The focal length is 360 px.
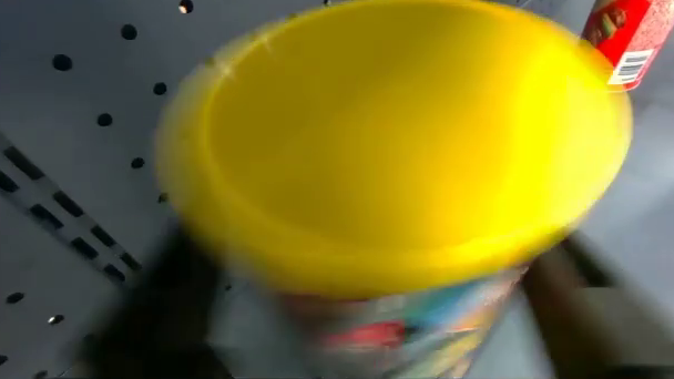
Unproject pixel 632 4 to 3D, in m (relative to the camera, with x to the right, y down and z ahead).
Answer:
(0.250, -0.157, 0.306)

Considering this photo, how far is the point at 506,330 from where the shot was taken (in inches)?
8.88

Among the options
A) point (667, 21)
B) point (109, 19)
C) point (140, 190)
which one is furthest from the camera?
point (667, 21)

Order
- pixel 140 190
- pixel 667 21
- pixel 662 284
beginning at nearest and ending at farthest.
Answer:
pixel 140 190 < pixel 662 284 < pixel 667 21

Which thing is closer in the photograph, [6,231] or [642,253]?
[6,231]

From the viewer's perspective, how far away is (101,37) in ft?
0.463

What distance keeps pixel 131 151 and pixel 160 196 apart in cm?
3.2

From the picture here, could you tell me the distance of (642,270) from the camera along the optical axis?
0.240 metres

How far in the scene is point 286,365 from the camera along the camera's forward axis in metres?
0.230

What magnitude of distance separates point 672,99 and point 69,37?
47.7 cm

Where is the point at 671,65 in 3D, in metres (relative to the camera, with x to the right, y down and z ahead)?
(0.359, -0.133, 0.386)

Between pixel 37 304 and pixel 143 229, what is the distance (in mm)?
56

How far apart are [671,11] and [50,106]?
1.444ft

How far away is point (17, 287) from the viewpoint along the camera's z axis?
6.39 inches

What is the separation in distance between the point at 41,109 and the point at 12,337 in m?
0.113

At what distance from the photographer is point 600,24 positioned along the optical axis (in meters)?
0.332

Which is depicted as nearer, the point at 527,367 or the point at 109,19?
the point at 109,19

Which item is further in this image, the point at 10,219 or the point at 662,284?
the point at 662,284

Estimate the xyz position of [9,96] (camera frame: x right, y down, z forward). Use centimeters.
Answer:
(-11.9, -3.4, 13.1)

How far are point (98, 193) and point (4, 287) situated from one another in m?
0.055

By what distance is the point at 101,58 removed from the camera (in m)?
0.145

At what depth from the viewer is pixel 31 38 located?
0.127 meters

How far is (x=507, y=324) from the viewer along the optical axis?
22.8cm
